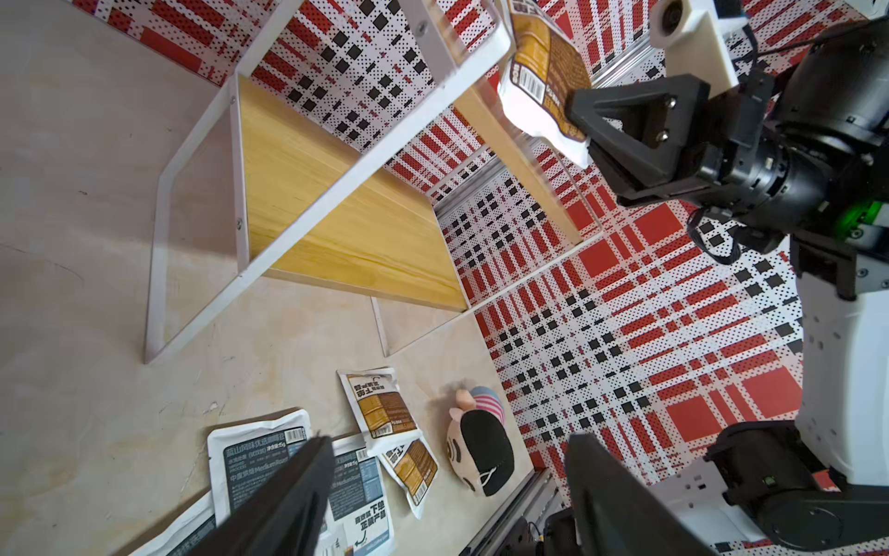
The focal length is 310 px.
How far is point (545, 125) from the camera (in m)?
0.206
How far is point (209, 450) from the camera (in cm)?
26.8
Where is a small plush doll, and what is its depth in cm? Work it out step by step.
Pixel: (479, 448)
Edge pixels: (447, 448), (506, 435)
Span in pixels = sqrt((506 - 447)^2 + (448 - 435)^2) = 60 px
Actual span: about 9.3 cm
Distance from the camera = focal length * actual span / span in pixels = 310 * 9.3 / 60 = 48.0 cm
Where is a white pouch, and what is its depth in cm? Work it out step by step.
Pixel: (387, 425)
Edge pixels: (367, 370), (396, 447)
Span in pixels = sqrt((396 - 367)^2 + (447 - 370)^2) = 82 px
Actual span: about 10.5 cm
Distance from the camera = focal length * actual span / span in pixels = 310 * 10.5 / 82 = 39.7 cm
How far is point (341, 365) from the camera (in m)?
0.429
